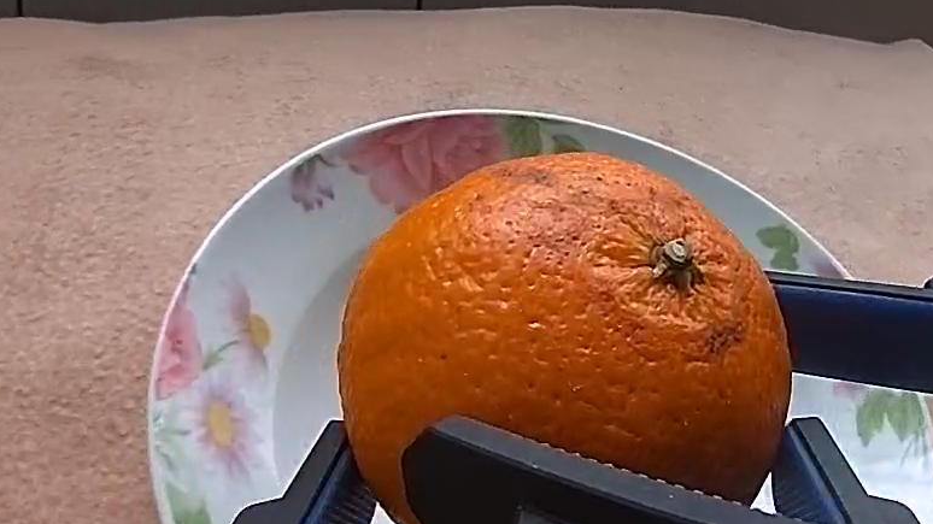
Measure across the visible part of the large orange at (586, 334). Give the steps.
True span: about 6.4 cm
Opposite edges: (339, 363), (777, 313)
Span in pixels = sqrt((777 - 339)^2 + (363 - 313)^2) = 441 px
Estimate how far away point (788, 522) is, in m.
0.060
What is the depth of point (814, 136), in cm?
31.6
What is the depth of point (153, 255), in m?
0.175
